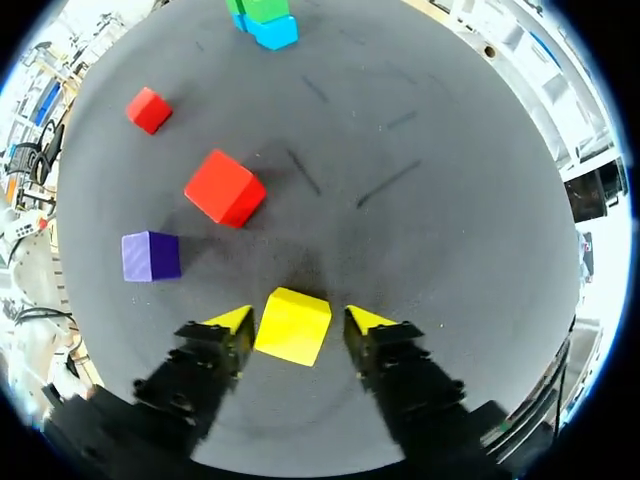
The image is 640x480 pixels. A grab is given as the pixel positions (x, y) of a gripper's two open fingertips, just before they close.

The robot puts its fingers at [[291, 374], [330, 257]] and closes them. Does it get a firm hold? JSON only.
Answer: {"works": true}

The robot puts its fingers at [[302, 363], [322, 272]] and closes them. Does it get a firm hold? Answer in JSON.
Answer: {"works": true}

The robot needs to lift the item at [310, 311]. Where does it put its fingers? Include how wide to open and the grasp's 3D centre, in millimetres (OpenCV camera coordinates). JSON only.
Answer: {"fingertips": [[253, 303], [341, 330]], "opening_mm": 51, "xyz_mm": [-6, 47, 110]}

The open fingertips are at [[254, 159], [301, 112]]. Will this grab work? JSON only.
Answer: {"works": false, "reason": "misses"}

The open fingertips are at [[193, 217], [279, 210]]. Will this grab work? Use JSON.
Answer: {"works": true}

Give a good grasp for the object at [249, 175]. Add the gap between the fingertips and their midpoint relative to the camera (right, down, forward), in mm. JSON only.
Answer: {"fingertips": [[211, 224], [258, 168]], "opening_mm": 44, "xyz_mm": [-44, -22, 119]}

